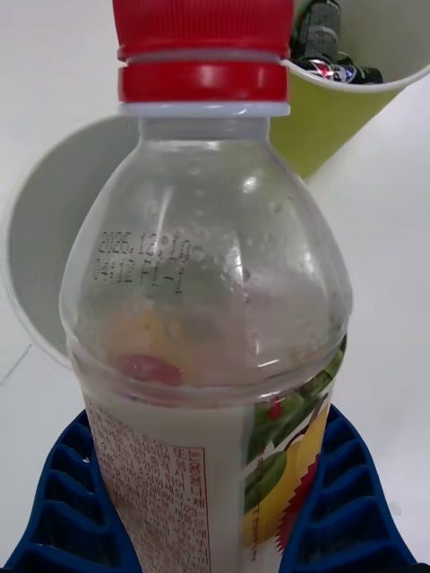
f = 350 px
What's the camera-distance offset of the green bin seen at 331,125 beyond pixel 18,284 (mm)? Reply in plain English.
The green bin seen at 331,125 is 89 millimetres farther back.
What's the distance from my viewpoint to the gray bin seen at 55,224 (mm)? Reply in plain English.
The gray bin seen at 55,224 sits about 309 millimetres away.
please estimate depth for pixel 44,53
Give it in mm. Reply in plain English.
It's about 482 millimetres away.
Between the green bin seen at 331,125 and the gray bin seen at 55,224, what's the distance (mm)? Reply in plain English.
Just about 278 millimetres.
closest to cam between pixel 386,279 and pixel 320,98? Reply in plain English.
I'd say pixel 320,98.
